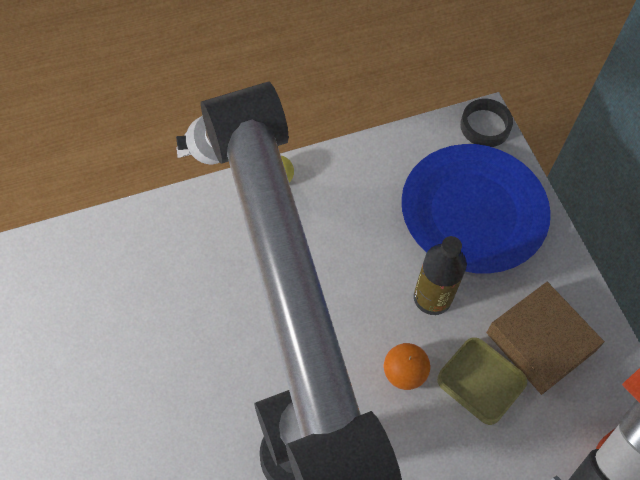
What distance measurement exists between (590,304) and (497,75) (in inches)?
49.78

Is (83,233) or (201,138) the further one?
(83,233)

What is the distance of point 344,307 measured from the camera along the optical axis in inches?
56.36

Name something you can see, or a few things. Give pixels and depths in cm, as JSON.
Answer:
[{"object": "box", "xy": [544, 337], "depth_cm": 136.7}, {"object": "plate", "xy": [477, 206], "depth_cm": 152.7}]

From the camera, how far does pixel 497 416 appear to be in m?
1.35

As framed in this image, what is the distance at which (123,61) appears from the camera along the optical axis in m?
2.54

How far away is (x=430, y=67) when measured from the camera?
256.5cm

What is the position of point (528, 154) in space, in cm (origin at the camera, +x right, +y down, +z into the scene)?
(38.6, -15.8, 158.7)

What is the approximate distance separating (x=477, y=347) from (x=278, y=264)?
0.53 metres

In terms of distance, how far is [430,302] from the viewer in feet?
4.56

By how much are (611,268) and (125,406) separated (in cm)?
114.8

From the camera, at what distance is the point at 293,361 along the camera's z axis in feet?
3.05

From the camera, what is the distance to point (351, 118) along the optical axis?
8.099 ft

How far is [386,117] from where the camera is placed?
8.118ft

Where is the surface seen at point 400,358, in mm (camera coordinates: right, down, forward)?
(124, 183, 1323)

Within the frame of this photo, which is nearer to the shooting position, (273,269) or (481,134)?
(273,269)

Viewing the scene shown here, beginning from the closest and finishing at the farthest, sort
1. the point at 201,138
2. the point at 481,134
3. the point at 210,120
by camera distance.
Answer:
the point at 210,120 → the point at 201,138 → the point at 481,134

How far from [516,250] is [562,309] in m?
0.14
